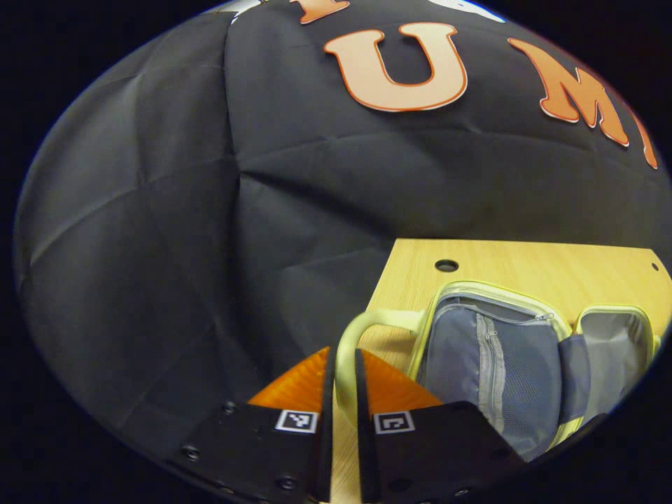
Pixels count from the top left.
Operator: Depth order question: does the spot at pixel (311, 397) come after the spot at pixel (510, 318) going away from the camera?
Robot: No.
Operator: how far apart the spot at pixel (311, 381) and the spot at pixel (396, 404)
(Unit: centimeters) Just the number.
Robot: 4.0
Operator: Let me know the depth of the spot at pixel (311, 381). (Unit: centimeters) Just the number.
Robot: 8.4
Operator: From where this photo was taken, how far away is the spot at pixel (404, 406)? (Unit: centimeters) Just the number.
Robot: 6.3
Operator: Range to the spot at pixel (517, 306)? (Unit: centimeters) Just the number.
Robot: 15.6
